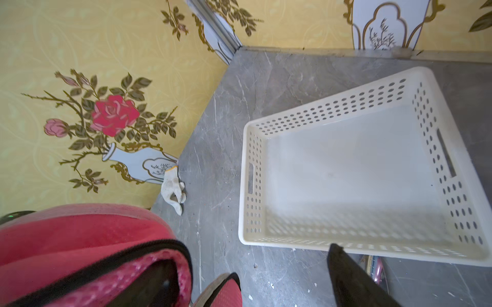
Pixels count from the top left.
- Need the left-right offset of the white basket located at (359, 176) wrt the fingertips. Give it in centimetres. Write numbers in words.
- twenty-one centimetres right
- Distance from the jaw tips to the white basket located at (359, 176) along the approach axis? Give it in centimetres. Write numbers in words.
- twenty-two centimetres
